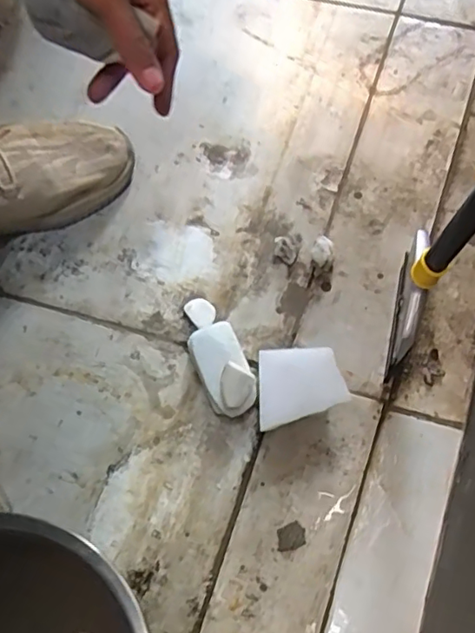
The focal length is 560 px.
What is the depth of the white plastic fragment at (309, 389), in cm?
44.0
